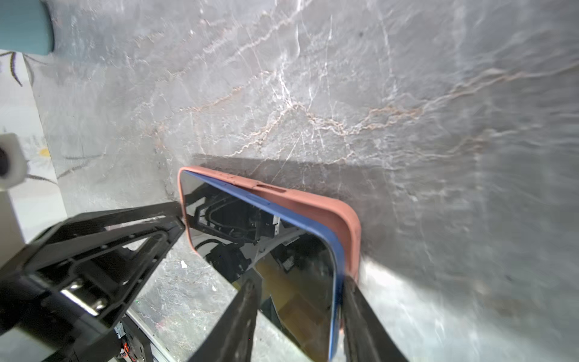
Operator: How far must the end effector move forward until its tips are level with the phone at (258, 242)?
(A) 0.115 m
(B) 0.027 m
(C) 0.044 m
(D) 0.071 m
Robot: B
Operator: do i go right to grab the phone at (258, 242)?
(A) No
(B) Yes
Robot: A
